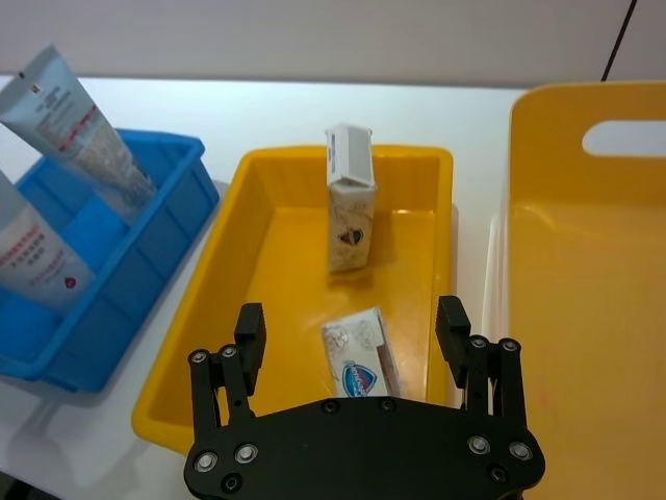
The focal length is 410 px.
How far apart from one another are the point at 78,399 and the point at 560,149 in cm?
43.5

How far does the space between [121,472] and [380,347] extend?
0.233 meters

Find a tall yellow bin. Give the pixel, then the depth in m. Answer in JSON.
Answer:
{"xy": [583, 291], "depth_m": 0.320}

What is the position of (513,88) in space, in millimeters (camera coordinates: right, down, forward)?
(210, -189, 476)

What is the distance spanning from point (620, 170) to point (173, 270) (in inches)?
15.59

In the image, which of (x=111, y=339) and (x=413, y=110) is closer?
(x=111, y=339)

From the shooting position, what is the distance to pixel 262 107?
519 mm

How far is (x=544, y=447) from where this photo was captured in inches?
10.54

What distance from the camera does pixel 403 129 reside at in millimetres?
460

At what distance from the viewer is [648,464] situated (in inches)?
10.03

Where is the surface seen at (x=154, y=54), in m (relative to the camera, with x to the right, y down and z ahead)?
(-0.249, -0.270, 0.562)

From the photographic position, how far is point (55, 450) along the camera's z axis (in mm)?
313

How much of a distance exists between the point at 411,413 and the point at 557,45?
0.456m

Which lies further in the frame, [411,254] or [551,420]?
[411,254]

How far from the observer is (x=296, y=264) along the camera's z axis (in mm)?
370

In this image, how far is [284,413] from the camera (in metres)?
0.121

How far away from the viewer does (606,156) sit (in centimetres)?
31.4

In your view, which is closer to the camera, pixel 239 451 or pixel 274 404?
pixel 239 451
